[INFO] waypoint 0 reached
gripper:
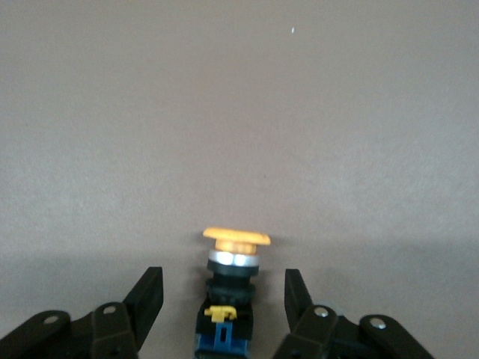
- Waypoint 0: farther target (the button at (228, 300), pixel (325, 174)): pixel (325, 174)
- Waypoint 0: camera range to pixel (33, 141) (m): 0.199
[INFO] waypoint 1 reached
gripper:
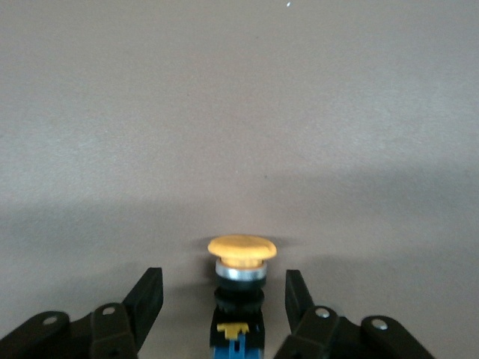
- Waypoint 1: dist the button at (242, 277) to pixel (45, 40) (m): 0.190
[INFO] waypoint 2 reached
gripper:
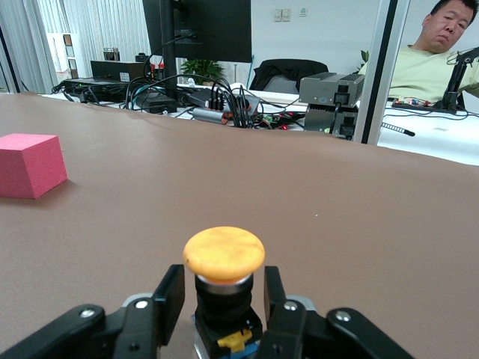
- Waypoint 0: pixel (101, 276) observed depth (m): 0.184
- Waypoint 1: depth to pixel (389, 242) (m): 0.184
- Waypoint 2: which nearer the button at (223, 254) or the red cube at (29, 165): button
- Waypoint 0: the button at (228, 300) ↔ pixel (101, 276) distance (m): 0.089
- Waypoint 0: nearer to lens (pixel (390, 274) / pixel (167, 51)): pixel (390, 274)
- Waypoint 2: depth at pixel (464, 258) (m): 0.255
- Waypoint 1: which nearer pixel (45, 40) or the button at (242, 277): button at (242, 277)
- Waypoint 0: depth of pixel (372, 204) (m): 0.187
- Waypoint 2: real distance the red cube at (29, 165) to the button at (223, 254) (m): 0.296
